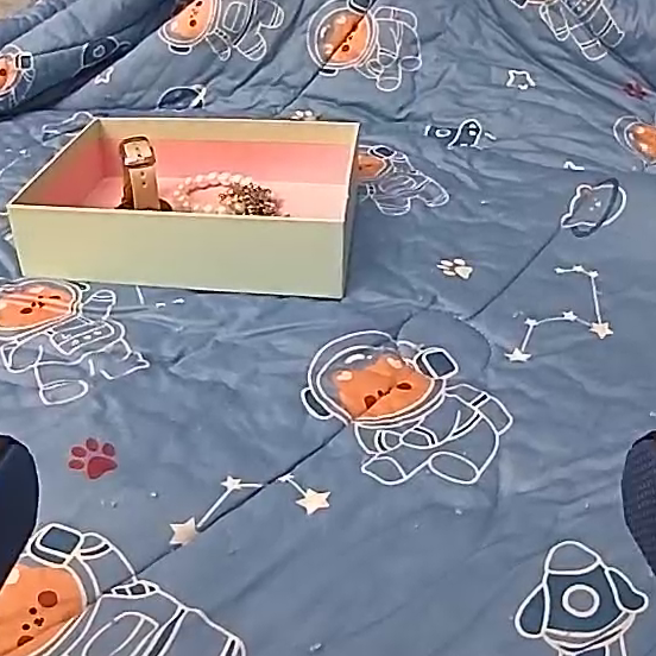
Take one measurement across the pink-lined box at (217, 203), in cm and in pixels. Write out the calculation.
True span: about 22.1 cm
Opposite edges: (17, 193), (351, 210)
Apparent span = sqrt((351 - 17)^2 + (210 - 193)^2) = 334 px
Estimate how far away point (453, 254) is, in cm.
45.0
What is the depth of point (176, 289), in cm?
41.2
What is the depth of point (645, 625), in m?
0.216
